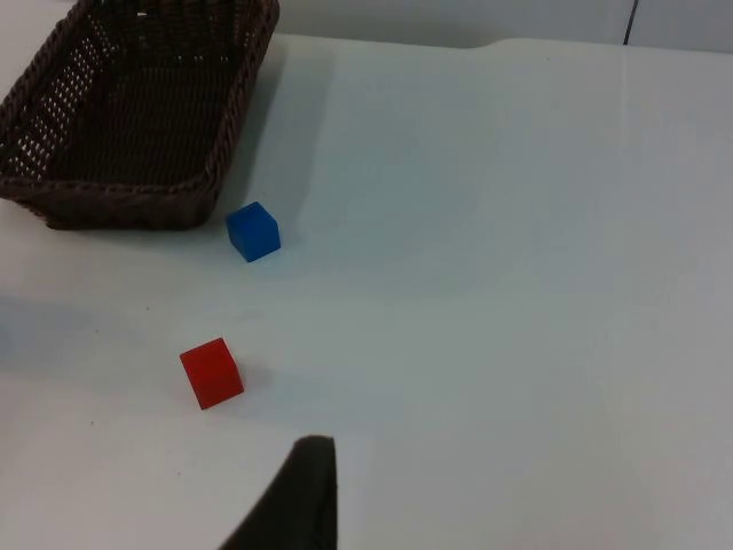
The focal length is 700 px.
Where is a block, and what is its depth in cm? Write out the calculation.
Pixel: (210, 366)
Edges: (201, 345), (224, 400)
Apparent span = sqrt((224 - 201)^2 + (400 - 345)^2) = 60 px
True span ≈ 3.9 cm
Distance from the camera = focal length * true span / apparent span = 700 * 3.9 / 60 = 45.5 cm
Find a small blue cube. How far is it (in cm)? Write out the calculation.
Pixel: (253, 229)
Edges: (242, 209), (265, 255)
Apparent span = sqrt((265 - 242)^2 + (255 - 209)^2) = 51 px
True span ≈ 3.9 cm
Distance from the camera = focal length * true span / apparent span = 700 * 3.9 / 51 = 53.5 cm
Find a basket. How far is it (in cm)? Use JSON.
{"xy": [123, 115], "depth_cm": 65.4}
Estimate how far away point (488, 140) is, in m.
0.622
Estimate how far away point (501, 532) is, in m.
0.394
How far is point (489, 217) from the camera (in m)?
0.558
